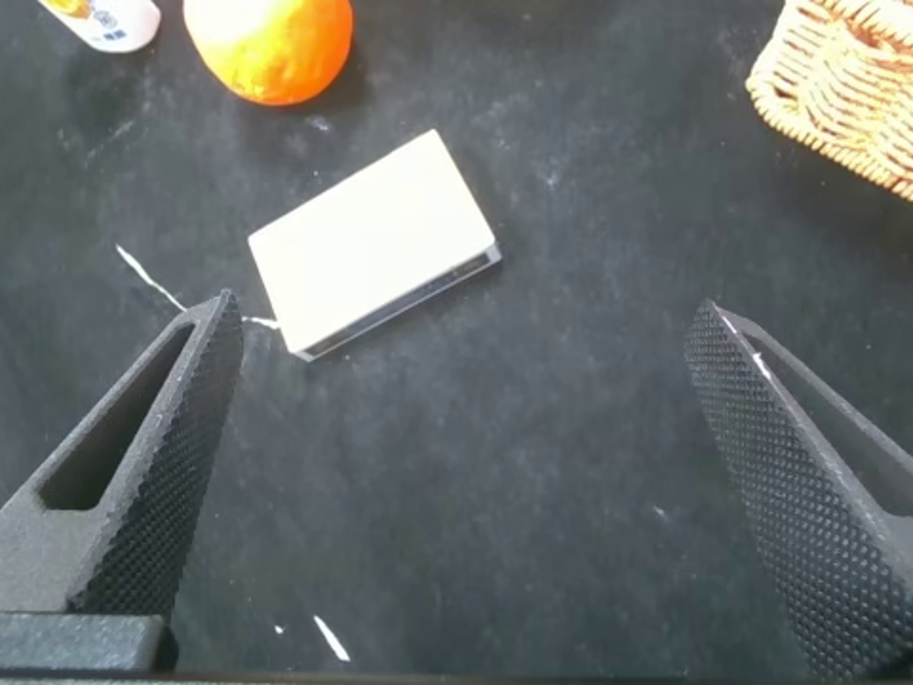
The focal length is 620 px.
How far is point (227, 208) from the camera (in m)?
0.310
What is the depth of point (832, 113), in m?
0.215
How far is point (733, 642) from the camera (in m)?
0.203
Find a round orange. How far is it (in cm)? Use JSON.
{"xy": [272, 44], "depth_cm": 26.3}
